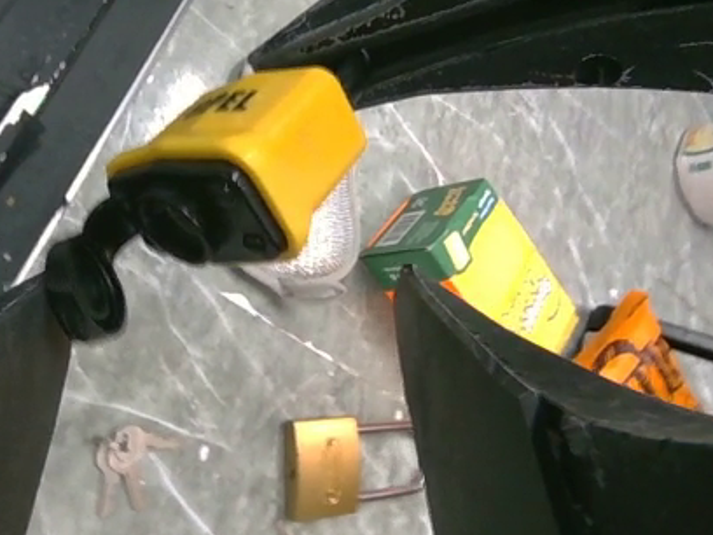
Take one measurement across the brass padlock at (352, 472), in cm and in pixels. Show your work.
Real size ≈ 5.4 cm
Edges: (348, 416), (355, 508)
Apparent size = √((355 − 348)² + (508 − 416)²) = 92 px
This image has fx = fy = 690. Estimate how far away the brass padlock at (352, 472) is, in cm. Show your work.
Distance = focal length × real size / apparent size = 690 × 5.4 / 92 = 40.5 cm
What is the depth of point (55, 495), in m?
0.342
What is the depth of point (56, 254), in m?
0.136
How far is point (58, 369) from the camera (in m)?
0.139
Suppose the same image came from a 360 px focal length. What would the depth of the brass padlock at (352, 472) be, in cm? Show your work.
Distance = focal length × real size / apparent size = 360 × 5.4 / 92 = 21.1 cm
